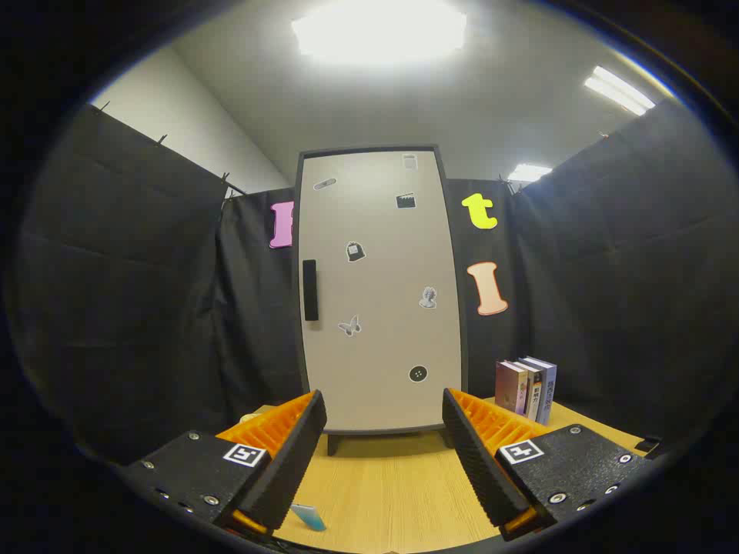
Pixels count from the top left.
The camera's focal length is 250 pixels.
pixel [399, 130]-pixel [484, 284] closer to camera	pixel [484, 284]
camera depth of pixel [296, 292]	0.54 m
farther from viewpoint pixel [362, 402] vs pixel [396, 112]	pixel [396, 112]
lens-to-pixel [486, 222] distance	1.38 m
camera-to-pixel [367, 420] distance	0.49 m
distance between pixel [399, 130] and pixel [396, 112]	0.30 m
